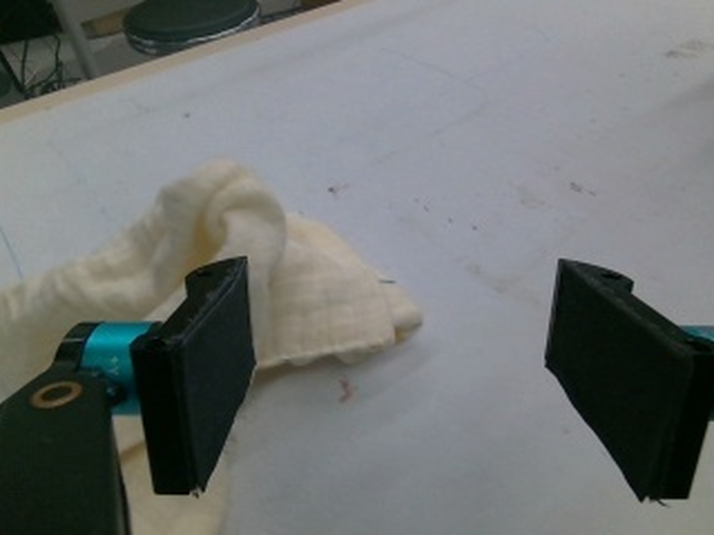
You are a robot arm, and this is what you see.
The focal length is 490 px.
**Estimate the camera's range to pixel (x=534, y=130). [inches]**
13.3 in

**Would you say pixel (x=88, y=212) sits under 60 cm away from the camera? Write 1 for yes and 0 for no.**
1

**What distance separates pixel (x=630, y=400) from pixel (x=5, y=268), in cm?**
30.0 cm

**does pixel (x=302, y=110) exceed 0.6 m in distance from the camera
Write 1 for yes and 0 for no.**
0

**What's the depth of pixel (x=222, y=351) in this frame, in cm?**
8.5 cm

